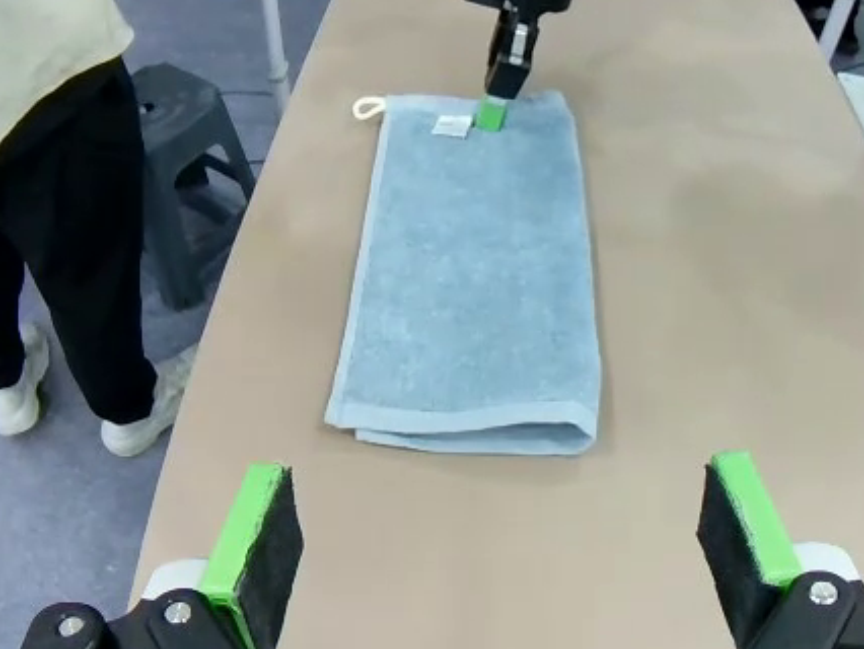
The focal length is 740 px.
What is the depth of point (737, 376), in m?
0.514
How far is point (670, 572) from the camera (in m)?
0.418
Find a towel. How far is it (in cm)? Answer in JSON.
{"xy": [471, 347], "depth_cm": 51.0}
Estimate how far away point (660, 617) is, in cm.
40.0
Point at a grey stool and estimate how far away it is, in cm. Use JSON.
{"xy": [183, 110], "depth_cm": 134.3}
